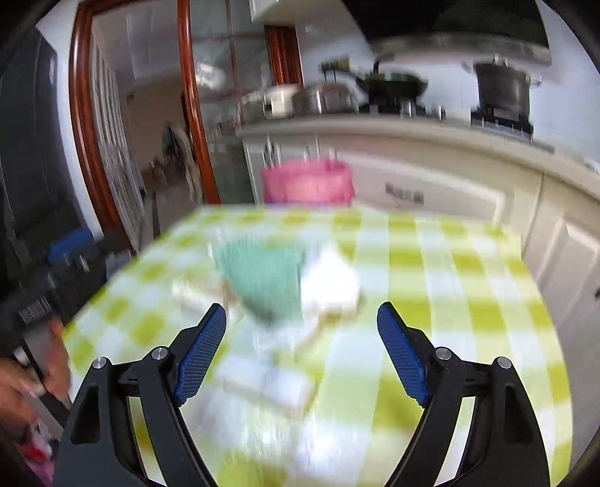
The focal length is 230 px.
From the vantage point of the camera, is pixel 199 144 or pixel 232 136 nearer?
pixel 199 144

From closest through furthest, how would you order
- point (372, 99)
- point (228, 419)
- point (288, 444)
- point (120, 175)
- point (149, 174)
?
point (288, 444)
point (228, 419)
point (372, 99)
point (120, 175)
point (149, 174)

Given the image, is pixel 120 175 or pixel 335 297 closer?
pixel 335 297

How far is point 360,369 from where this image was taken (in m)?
0.20

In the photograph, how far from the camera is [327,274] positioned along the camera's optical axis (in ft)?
0.82

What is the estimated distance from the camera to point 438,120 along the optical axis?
0.45 m

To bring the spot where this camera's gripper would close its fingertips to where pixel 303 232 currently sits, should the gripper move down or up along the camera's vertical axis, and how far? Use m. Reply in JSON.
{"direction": "up", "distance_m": 0.065}

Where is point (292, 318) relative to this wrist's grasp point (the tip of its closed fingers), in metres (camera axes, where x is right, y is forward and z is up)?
(-0.010, 0.102, -0.037)

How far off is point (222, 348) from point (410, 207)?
58.1cm

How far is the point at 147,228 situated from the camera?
2.24 m

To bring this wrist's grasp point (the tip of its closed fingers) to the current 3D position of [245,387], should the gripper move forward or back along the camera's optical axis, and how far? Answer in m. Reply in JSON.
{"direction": "forward", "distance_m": 0.048}

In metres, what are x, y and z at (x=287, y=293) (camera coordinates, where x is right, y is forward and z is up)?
(-0.015, 0.234, -0.047)

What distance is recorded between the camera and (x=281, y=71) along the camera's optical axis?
1.35m

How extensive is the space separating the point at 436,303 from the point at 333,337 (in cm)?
14.2

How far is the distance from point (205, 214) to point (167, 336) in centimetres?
42.4

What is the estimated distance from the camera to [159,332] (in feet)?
0.87

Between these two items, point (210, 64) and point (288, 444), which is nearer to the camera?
point (288, 444)

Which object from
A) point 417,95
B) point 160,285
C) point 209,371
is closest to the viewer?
point 209,371

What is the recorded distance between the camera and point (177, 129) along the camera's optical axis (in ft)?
6.84

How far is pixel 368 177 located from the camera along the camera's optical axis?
68.1 centimetres

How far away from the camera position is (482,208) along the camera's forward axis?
40.9 cm

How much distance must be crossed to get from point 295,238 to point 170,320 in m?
0.26

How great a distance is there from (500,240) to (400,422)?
15.76 inches

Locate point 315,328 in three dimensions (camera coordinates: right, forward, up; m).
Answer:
(0.015, 0.240, -0.087)

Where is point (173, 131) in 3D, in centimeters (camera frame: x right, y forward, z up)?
(-145.5, 209.9, 132.4)

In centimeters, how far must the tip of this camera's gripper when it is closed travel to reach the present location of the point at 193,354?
6.8

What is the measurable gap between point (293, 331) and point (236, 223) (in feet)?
1.20
